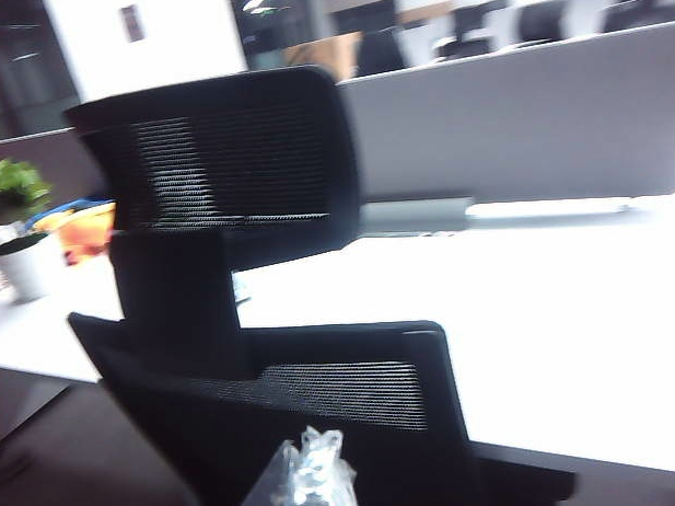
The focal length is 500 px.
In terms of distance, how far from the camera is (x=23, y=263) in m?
1.281

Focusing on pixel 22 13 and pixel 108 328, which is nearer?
pixel 108 328

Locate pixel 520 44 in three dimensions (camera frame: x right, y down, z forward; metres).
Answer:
(0.817, -0.931, 2.223)

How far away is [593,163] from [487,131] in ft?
0.742

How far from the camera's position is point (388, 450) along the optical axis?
1.610 feet

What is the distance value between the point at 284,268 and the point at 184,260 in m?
0.716

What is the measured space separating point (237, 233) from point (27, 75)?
416.8 centimetres

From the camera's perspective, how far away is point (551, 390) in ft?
2.026

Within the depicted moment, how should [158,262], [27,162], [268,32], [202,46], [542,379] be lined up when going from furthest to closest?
[268,32]
[202,46]
[27,162]
[542,379]
[158,262]

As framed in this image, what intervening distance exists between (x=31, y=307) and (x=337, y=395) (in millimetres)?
1100

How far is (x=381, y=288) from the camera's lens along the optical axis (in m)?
0.954

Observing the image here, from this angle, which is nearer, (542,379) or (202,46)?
(542,379)

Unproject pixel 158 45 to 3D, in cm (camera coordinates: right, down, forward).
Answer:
(-115.5, -133.6, 324.8)

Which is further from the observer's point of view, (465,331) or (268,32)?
(268,32)

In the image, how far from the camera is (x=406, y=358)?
1.347ft

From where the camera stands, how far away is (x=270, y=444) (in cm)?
54.8

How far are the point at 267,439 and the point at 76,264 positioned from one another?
120.2 cm

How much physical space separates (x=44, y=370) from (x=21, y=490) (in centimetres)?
121.1

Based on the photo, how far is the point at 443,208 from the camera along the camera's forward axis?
116.1 centimetres

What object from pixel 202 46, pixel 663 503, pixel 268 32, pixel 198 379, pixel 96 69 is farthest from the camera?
pixel 268 32

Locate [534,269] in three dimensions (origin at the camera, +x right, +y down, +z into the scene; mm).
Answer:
(354, 31, 891)

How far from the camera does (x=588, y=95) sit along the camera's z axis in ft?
3.211

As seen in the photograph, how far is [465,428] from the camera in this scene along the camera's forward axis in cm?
45.2
